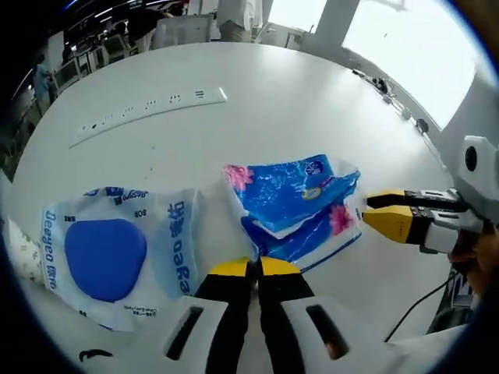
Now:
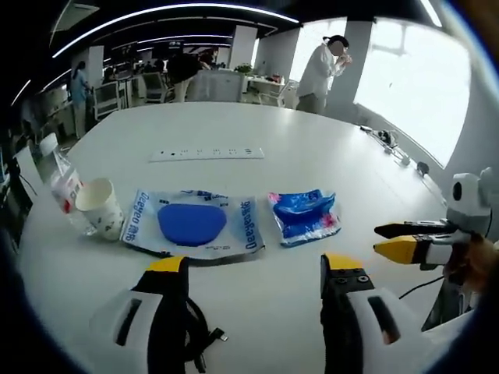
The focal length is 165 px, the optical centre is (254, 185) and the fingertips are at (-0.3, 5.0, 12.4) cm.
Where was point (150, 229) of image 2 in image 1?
[64, 270]
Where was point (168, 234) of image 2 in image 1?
[78, 279]
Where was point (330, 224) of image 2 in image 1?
[343, 226]
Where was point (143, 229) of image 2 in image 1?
[59, 270]
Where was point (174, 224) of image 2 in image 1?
[80, 261]
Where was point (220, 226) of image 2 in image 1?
[138, 261]
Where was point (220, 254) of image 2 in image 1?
[145, 322]
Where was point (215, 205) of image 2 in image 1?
[128, 216]
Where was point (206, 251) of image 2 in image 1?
[125, 314]
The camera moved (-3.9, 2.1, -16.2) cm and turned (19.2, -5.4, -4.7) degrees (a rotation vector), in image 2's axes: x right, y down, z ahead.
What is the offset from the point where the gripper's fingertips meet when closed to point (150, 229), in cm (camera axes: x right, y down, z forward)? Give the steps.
Same point in image 1: (64, 270)
Lens distortion: too large to triangulate
Depth ≈ 20.6 cm
Right of the camera ≈ -15.8 cm
Down from the camera ≈ 6.7 cm
Offset = (right, down, depth) − fingertips = (-15.8, 6.7, 20.6) − (-0.3, 5.0, 12.4) = (-15.5, 1.7, 8.2) cm
Between the fingers? no
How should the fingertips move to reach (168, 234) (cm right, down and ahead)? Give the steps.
Same point in image 1: (78, 279)
Lens distortion: too large to triangulate
Depth ≈ 20.6 cm
Right of the camera ≈ -12.3 cm
Down from the camera ≈ 7.0 cm
Offset = (right, down, depth) − fingertips = (-12.3, 7.0, 20.6) − (-0.3, 5.0, 12.4) = (-12.0, 2.0, 8.2) cm
Between the fingers? no
